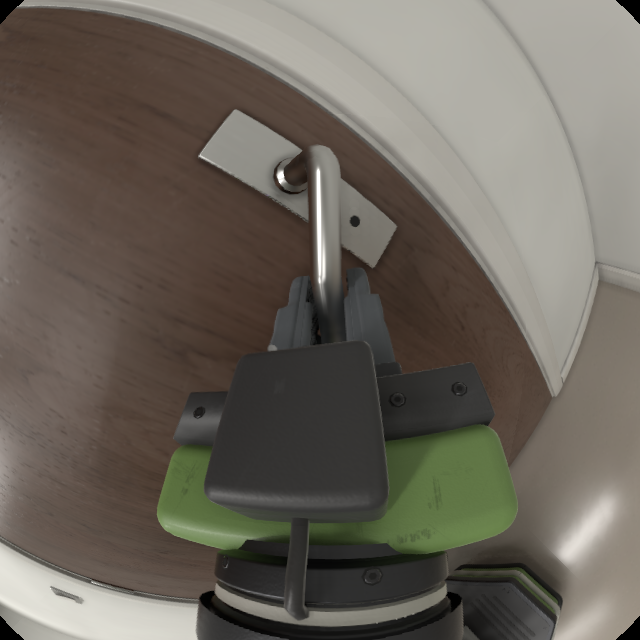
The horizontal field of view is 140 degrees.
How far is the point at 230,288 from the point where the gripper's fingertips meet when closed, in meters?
0.067

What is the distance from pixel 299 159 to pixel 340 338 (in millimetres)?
94

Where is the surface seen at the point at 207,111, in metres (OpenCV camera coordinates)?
(-0.073, -0.135, 0.122)

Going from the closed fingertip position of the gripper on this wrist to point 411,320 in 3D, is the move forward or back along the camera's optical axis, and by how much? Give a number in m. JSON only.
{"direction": "forward", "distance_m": 0.076}

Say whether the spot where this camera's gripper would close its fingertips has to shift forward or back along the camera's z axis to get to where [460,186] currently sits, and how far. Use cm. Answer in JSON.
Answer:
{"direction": "forward", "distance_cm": 4.0}

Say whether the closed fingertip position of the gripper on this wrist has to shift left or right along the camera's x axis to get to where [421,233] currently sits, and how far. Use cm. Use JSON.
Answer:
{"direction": "right", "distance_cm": 8.2}

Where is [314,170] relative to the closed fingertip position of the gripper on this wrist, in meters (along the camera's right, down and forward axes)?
(-0.010, -0.050, -0.053)

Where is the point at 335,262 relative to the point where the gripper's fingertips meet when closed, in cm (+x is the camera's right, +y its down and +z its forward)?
(0.0, -0.9, -3.9)

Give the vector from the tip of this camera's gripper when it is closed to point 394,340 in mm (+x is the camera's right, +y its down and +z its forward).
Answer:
(61, 36, 75)

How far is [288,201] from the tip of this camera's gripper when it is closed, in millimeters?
66

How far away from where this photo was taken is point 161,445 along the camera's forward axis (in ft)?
0.575

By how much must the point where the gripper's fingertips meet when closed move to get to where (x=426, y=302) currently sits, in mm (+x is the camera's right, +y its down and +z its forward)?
(94, 1, 77)

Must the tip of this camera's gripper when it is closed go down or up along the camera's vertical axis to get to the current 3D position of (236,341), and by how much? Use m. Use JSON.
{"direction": "down", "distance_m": 0.032}

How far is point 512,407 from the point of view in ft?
1.416

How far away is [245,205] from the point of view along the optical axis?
15.3 cm

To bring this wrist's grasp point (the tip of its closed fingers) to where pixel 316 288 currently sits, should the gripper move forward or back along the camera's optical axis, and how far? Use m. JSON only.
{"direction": "back", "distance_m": 0.035}

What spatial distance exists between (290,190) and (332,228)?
6.1 centimetres

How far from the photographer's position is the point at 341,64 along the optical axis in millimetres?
128

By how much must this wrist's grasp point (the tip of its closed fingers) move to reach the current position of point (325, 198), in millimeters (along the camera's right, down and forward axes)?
(-5, -36, -50)
